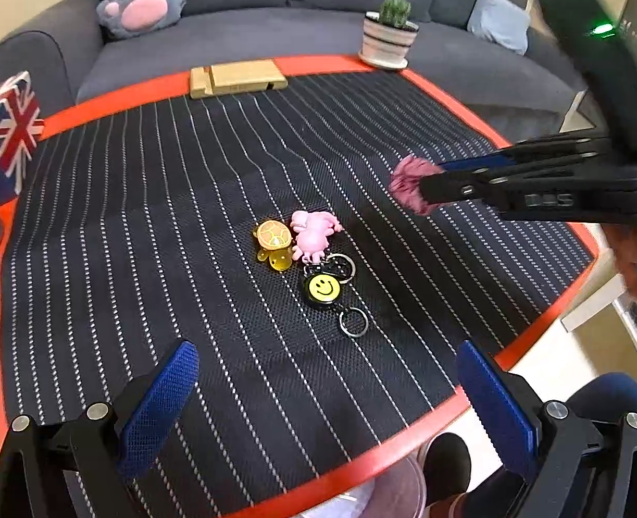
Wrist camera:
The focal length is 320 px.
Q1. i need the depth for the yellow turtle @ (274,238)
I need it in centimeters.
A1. about 22.3 cm

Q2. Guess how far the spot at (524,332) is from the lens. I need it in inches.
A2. about 8.4 in

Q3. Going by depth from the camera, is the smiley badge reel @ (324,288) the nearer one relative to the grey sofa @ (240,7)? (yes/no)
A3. yes

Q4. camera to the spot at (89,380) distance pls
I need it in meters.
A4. about 0.155 m

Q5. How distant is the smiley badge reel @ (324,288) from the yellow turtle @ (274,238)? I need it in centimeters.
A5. about 5.0 cm

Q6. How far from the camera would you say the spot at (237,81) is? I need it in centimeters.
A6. about 35.8 cm

